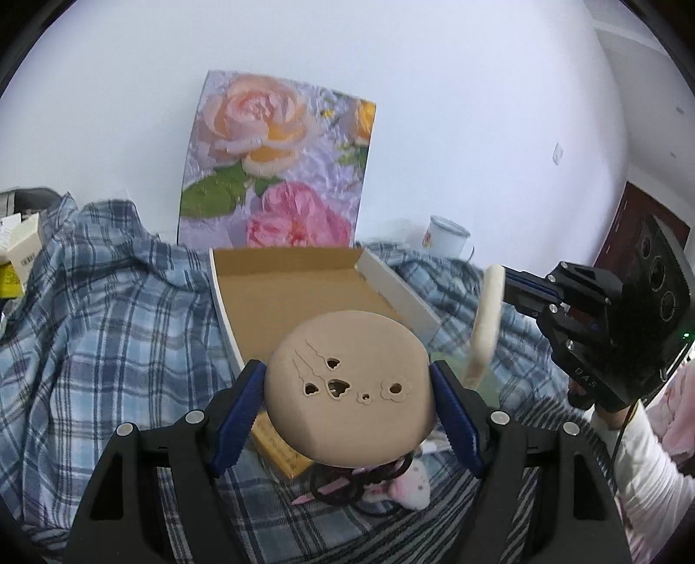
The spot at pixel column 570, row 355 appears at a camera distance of 4.7 in.
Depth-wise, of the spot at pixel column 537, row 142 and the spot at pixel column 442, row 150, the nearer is the spot at pixel column 442, row 150.
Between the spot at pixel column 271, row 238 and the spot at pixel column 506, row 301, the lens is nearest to the spot at pixel column 506, row 301.
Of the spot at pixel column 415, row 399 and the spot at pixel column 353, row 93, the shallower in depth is the spot at pixel column 415, row 399.
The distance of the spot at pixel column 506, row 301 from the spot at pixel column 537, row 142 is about 39.5 in.
